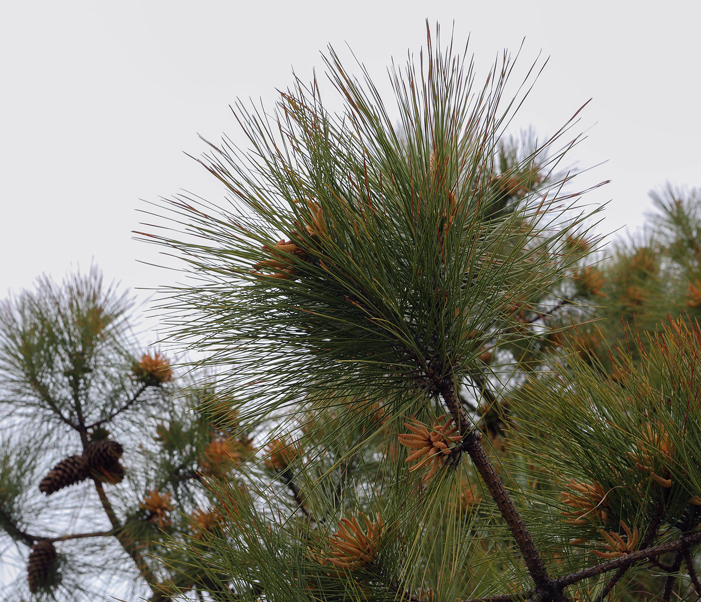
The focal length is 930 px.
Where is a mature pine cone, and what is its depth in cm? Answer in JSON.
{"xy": [40, 564], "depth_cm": 138.8}
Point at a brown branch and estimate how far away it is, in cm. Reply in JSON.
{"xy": [125, 541], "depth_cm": 133.7}
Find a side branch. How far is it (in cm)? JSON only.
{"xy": [499, 494], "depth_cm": 84.8}
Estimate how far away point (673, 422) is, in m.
0.835
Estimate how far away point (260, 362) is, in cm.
87.9
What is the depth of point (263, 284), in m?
0.859
